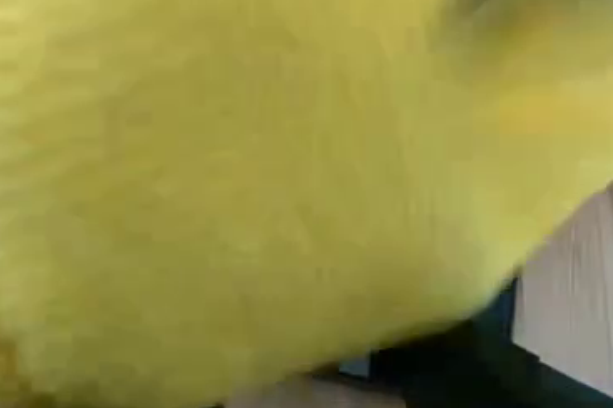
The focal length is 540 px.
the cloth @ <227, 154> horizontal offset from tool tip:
left by 0.014 m
